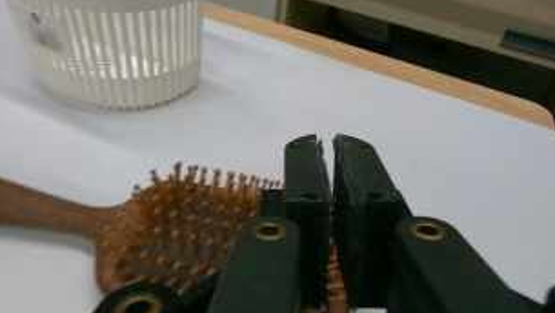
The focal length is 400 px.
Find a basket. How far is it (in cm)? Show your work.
Location: (102, 11)
Edge pixels: (13, 17), (201, 17)
Apparent span = 201 - 13 = 188 px
Actual span ≈ 13.2 cm
Depth = focal length * actual span / apparent span = 400 * 13.2 / 188 = 28.1 cm
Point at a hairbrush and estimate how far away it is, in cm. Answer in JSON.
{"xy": [181, 230], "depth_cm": 20.0}
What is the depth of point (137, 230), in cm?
19.9
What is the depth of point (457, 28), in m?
1.345
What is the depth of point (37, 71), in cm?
31.4
